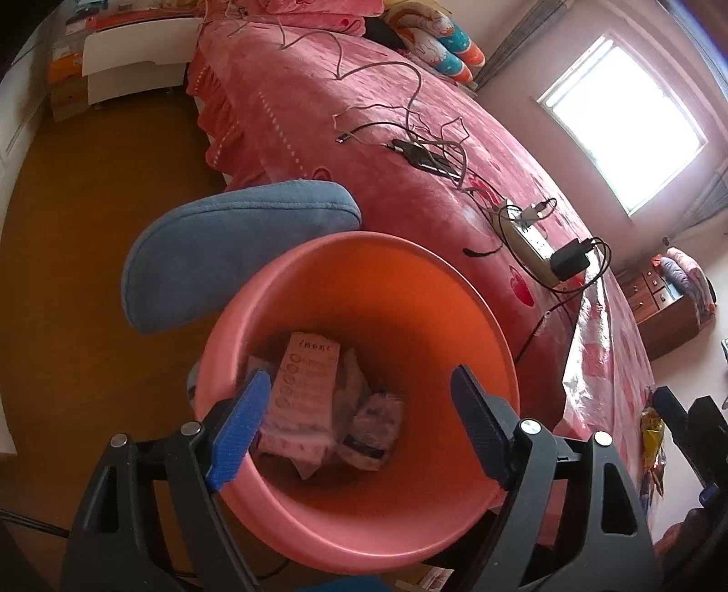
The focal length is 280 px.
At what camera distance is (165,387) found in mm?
483

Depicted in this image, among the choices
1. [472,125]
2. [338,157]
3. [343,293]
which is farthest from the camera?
[472,125]

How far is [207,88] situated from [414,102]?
0.604m

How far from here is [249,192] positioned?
0.195m

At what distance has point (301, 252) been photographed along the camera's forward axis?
0.493 feet

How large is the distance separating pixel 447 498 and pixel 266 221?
0.825ft

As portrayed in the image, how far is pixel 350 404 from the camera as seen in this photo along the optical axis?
27.0cm

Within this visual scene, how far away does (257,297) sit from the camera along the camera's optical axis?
0.412 feet

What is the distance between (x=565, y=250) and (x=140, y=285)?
545 mm

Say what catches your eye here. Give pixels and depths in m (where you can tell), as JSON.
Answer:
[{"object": "grey milk carton", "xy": [305, 387], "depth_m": 0.212}, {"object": "white pouch", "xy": [373, 424]}, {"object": "power strip", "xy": [528, 241], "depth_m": 0.375}, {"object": "pink bed", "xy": [364, 114], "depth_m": 0.376}, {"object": "pink bin", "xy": [355, 255], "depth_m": 0.189}, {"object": "blue cushioned seat", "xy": [237, 246], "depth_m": 0.196}]

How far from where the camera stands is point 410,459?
222 millimetres

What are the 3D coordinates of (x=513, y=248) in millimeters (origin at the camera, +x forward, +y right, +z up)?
(383, 239, 77)

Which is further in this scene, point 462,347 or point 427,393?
point 427,393

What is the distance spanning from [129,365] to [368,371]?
55.2cm

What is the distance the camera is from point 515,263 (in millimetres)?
336

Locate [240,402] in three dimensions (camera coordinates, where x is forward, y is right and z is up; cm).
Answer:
(8.8, -4.2, -3.7)

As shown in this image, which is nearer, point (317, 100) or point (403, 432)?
point (403, 432)

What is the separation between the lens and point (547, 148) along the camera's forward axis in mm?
1905
